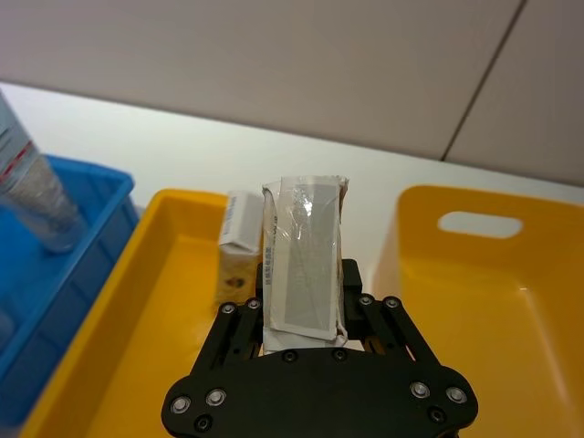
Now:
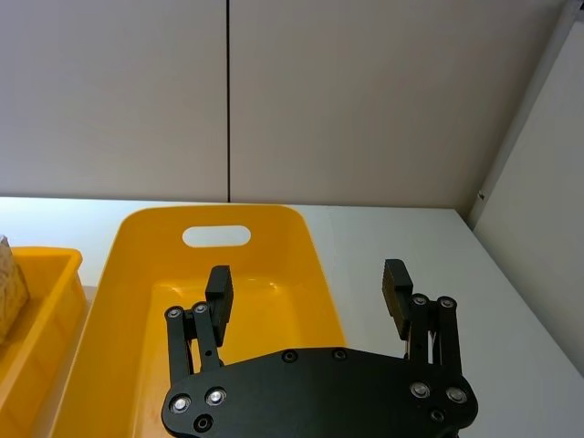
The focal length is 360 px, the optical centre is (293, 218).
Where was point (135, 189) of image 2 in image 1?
[344, 131]
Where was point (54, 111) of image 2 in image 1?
[290, 35]
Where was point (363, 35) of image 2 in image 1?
out of view
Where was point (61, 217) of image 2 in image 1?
[272, 156]
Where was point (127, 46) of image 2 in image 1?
out of view
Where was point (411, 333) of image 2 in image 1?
on the gripper
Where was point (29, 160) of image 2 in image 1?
[246, 87]
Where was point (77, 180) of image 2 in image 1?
[286, 114]
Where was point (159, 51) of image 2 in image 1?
out of view
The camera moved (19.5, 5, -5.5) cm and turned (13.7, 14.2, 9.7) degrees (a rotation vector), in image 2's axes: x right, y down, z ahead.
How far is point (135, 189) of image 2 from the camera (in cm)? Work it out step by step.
Match in image 1: (344, 131)
Lens distortion: small
Without the rotation = (344, 131) rotated by (-13.7, -14.2, -9.7) degrees = (246, 219)
Shift in x = 246 − 135 = 111 px
Pixels from centre = 246 − 293 = -47 px
Depth = (focal length × move right − pixels from centre × move ahead) / shift = (360 × 19.5 − (-47) × (-5.5)) / 111 = (7020 − 258.5) / 111 = 6761.5 / 111 = 60.9 cm
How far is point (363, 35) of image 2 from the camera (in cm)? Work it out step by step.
Match in image 1: out of view, so can't triangulate
Depth by eye ≈ 47.0 cm
